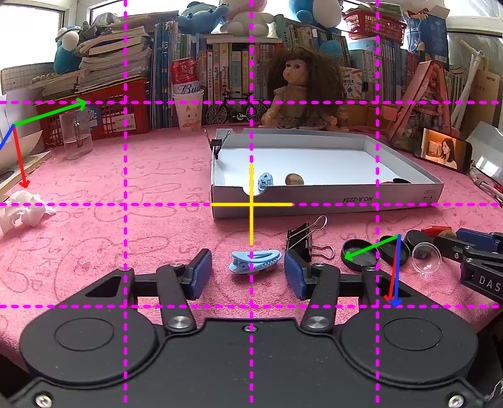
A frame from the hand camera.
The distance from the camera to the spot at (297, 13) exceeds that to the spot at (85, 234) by 31.8 centimetres.
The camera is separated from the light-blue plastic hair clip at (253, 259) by 15.6 centimetres.
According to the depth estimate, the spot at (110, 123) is 52.6 centimetres from the camera.
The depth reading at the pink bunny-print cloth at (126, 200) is 24.7 centimetres.
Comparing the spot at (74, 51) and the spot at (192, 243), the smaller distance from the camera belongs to the spot at (192, 243).
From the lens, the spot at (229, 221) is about 21.8 centimetres away.
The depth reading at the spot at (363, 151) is 42.7 centimetres.
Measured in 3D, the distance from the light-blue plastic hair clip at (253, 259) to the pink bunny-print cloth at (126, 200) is 17.7 centimetres.
